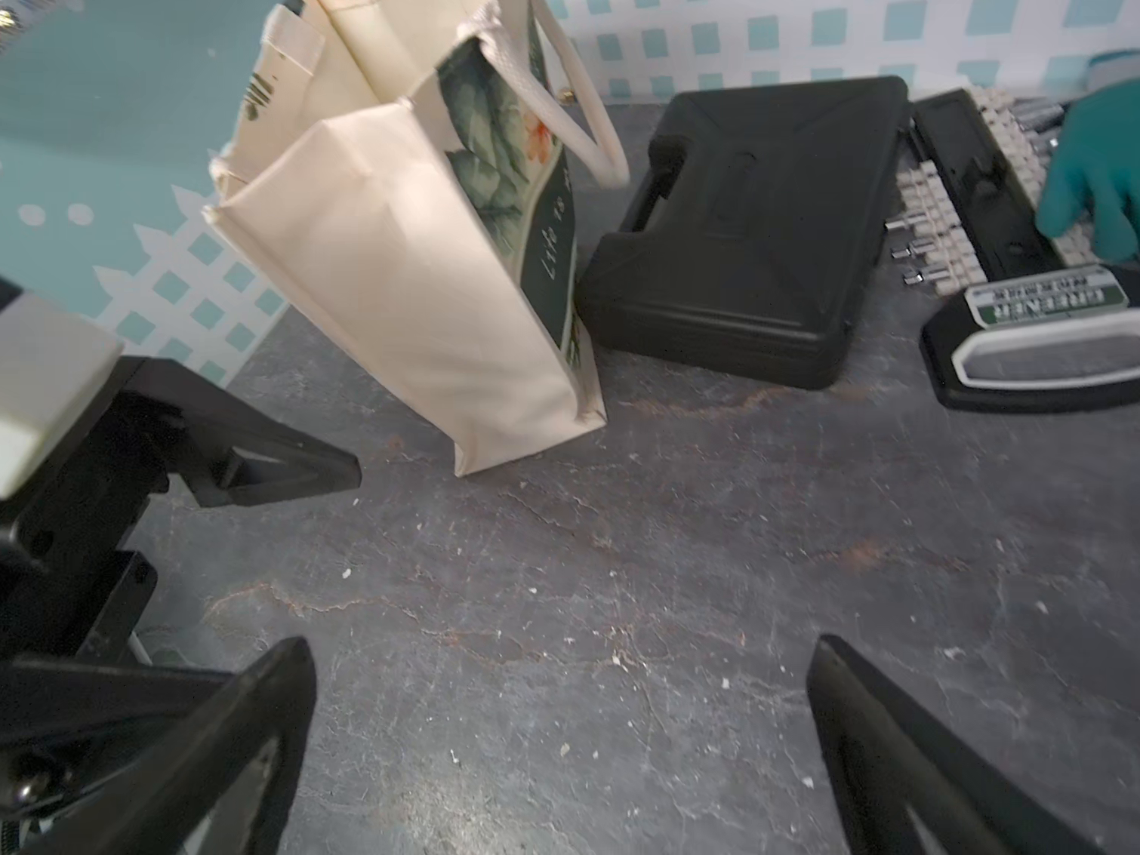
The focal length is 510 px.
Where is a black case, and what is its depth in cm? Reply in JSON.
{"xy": [723, 284], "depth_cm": 34.0}
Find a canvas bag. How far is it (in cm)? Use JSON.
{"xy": [391, 171], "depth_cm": 24.4}
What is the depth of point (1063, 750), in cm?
22.6
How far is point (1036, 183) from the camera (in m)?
0.35
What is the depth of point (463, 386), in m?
0.36
